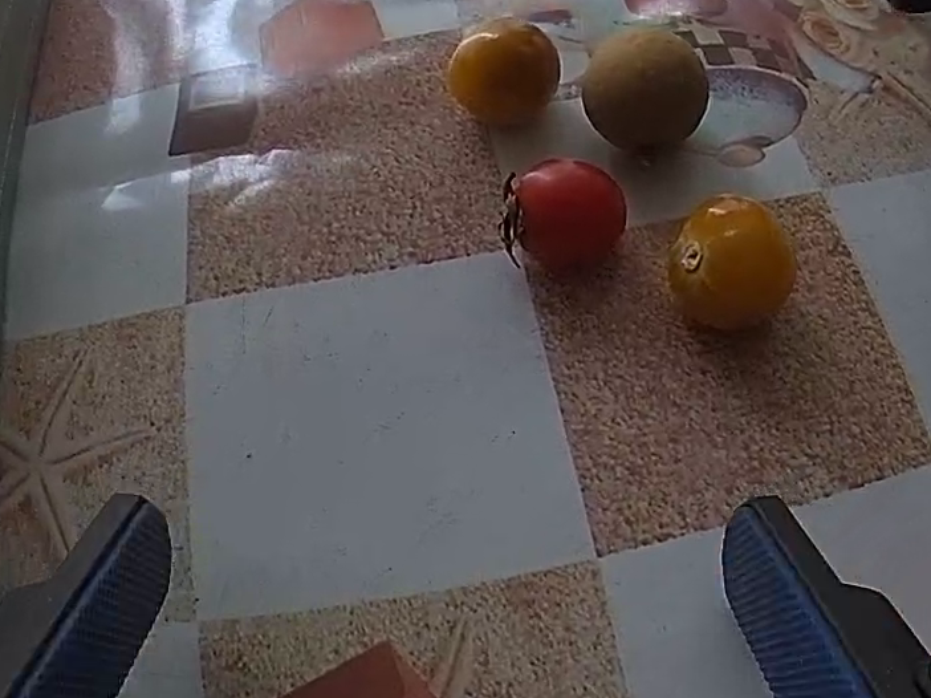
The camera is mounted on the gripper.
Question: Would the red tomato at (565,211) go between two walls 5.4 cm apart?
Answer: Yes

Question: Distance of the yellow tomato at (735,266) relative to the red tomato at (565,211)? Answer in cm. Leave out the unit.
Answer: 3.1

